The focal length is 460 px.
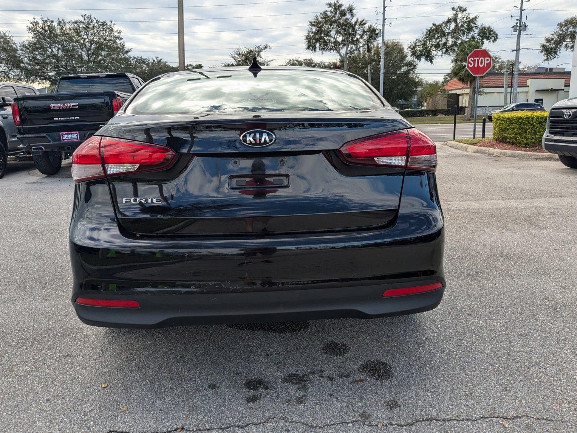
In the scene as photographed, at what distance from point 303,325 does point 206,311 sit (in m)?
1.07

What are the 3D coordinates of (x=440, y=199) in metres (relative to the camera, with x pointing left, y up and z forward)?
(-2.29, 0.26, 7.00)

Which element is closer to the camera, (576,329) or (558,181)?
(576,329)

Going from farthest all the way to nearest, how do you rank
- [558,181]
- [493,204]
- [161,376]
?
1. [558,181]
2. [493,204]
3. [161,376]

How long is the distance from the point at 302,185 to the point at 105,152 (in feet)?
3.04

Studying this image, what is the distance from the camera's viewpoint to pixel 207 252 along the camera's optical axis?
2.05 m

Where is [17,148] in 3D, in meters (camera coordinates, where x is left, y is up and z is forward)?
(5.99, 1.50, 10.23)

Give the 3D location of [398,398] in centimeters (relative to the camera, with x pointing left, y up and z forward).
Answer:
(-53, -87, 224)

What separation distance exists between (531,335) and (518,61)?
4965cm

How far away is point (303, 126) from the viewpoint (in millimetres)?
2119

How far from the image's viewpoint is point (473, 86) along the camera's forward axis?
50.2 metres

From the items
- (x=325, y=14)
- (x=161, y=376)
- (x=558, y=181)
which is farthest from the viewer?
(x=325, y=14)

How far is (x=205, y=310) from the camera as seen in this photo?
210 centimetres

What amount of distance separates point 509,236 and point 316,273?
3.57 metres

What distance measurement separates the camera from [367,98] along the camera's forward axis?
277cm

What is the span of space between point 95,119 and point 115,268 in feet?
24.0

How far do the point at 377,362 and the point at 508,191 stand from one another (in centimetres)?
576

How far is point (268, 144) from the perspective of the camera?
2076 mm

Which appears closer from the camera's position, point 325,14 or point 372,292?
point 372,292

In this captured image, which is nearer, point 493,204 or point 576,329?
point 576,329

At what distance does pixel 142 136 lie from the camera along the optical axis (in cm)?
211

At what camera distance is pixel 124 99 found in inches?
364

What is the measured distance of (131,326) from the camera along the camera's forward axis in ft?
7.03
